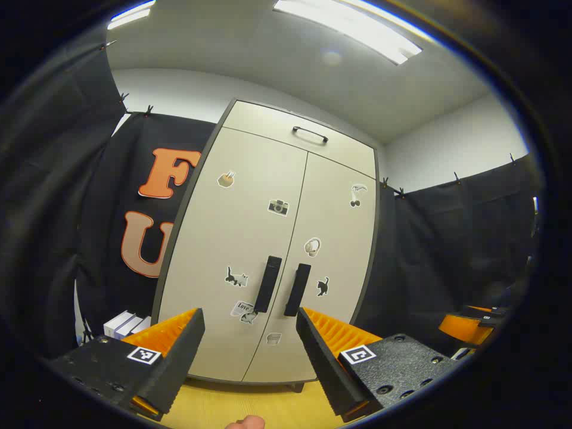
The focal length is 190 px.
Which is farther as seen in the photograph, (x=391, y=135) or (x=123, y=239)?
(x=391, y=135)

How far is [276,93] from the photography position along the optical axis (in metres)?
1.591

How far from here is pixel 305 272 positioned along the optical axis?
0.417 m

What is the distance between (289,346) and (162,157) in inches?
41.67

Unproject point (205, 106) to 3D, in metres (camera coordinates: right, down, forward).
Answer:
(-0.604, -1.019, 1.222)

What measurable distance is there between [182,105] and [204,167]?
1.301m

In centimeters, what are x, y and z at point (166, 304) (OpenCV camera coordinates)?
(-26.6, 24.1, 33.0)

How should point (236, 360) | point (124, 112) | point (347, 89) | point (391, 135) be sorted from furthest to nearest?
point (391, 135)
point (347, 89)
point (124, 112)
point (236, 360)

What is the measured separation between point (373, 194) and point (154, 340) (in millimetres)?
638

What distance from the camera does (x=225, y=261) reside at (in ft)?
1.307

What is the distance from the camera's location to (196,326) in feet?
0.357

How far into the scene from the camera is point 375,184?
0.583 meters

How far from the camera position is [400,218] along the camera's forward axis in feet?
4.105

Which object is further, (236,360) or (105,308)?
(105,308)

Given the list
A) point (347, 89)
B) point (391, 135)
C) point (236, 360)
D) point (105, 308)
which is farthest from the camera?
point (391, 135)

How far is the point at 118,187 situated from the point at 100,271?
505 mm

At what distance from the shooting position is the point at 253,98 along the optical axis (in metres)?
1.458

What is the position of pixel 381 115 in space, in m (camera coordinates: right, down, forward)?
(1.166, -1.262, 1.724)

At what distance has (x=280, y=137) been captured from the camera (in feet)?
1.698

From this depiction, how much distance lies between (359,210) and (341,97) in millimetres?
1807

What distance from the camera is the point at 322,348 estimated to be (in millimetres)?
82

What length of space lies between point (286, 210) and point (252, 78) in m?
1.929

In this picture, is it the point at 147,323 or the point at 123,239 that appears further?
the point at 123,239
